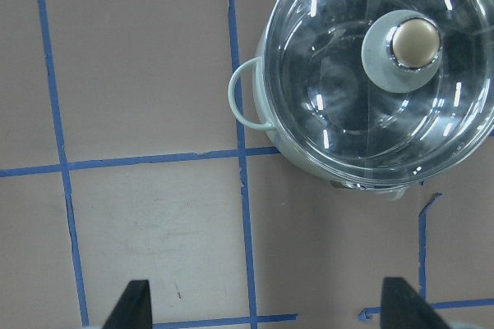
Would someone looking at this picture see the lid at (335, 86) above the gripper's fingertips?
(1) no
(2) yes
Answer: 2
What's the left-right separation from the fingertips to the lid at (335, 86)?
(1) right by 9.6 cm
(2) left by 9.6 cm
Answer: 1
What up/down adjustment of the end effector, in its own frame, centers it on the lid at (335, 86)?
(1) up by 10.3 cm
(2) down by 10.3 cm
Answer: 1
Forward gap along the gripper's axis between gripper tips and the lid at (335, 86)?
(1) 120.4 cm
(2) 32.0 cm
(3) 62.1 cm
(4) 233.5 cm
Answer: 2
